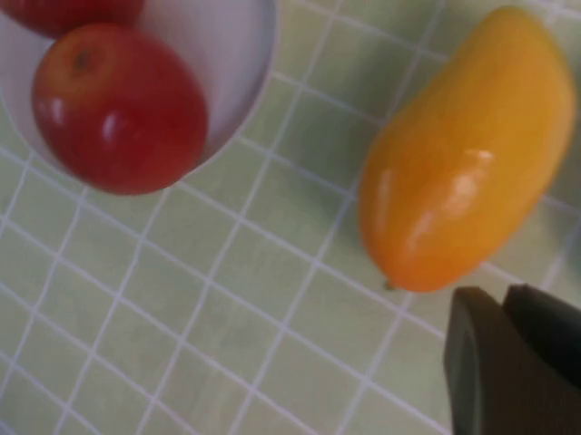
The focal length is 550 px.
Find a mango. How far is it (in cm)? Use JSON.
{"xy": [467, 154], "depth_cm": 20.5}
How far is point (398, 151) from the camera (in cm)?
21.7
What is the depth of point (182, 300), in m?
0.325
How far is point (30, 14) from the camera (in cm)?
27.0
